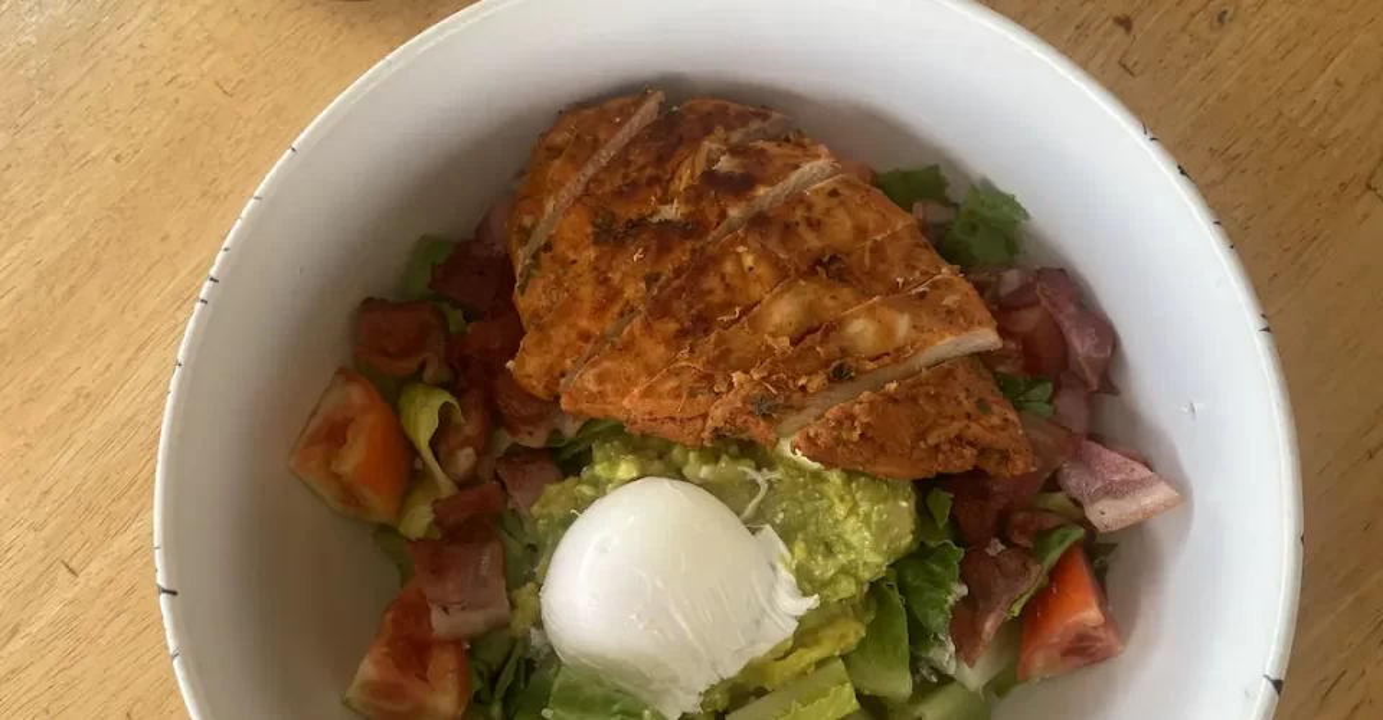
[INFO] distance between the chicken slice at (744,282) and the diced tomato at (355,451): 97 mm
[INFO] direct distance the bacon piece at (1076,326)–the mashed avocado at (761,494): 82 mm
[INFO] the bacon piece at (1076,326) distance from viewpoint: 405 mm
